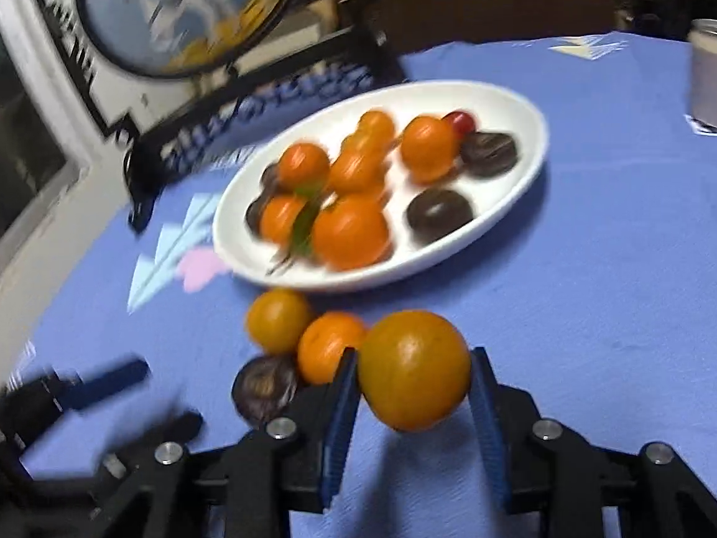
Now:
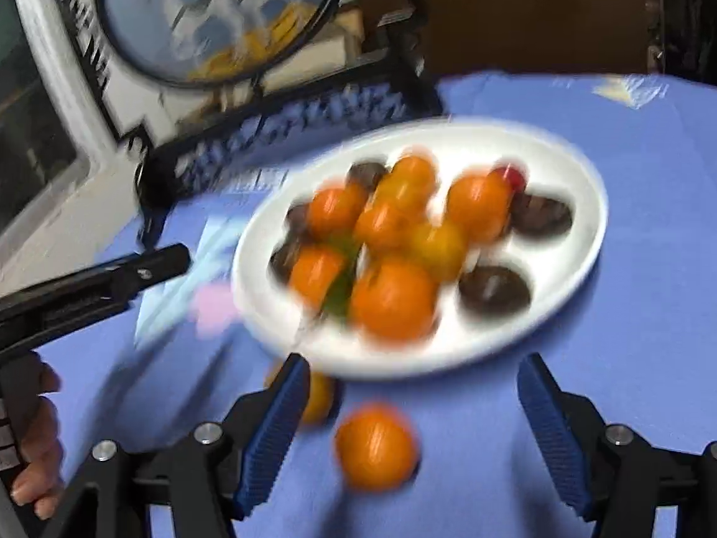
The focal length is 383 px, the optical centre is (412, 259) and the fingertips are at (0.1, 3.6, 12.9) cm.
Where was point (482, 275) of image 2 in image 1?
[430, 198]
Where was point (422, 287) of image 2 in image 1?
[378, 216]
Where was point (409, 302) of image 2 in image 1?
[365, 228]
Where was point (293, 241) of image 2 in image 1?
[266, 195]
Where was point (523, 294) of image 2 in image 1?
[467, 211]
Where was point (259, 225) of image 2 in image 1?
[237, 188]
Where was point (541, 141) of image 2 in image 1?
[490, 90]
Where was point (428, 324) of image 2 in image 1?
[383, 246]
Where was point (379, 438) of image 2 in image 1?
[335, 338]
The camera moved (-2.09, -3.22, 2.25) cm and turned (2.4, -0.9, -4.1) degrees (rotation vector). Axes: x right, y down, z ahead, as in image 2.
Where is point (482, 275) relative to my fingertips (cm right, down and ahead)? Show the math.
Match in image 1: (430, 198)
Lens distortion: small
Corrected for the turn = (430, 198) rotated by (-2.4, 0.9, 4.1) degrees = (440, 216)
Parallax in y = 216 - 275 = -59 px
Pixels from centre = 216 - 259 = -43 px
Depth = (focal length · move down - pixels from centre · move ahead) / parallax = (383 · (-3.22) - (-43) · 2.25) / (-59) = (-1233.26 - (-96.75)) / (-59) = -1136.51 / (-59) = 19.3 cm
Right of the camera = (x - centre x) · depth / focal length = (482 - 412) · 19.3 / 383 = 3.5 cm
Down from the camera = (y - centre y) · depth / focal length = (275 - 259) · 19.3 / 383 = 0.8 cm
Offset = (right, down, depth) - fingertips = (3.5, 0.8, 19.3) - (0.1, 3.6, 12.9) = (3.4, -2.8, 6.4) cm
Between the fingers? no
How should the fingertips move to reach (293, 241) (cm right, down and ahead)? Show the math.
Match in image 1: (266, 195)
Lens distortion: too large to triangulate
Depth ≈ 25.3 cm
Right of the camera ≈ -8.1 cm
Down from the camera ≈ -1.3 cm
Offset = (right, down, depth) - fingertips = (-8.1, -1.3, 25.3) - (0.1, 3.6, 12.9) = (-8.2, -4.9, 12.4) cm
Between the fingers? no
